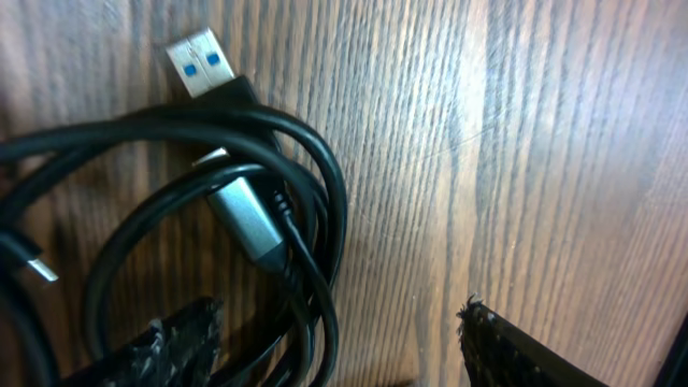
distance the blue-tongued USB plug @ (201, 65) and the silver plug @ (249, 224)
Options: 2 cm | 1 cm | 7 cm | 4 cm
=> 4 cm
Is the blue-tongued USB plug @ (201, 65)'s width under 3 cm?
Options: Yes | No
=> Yes
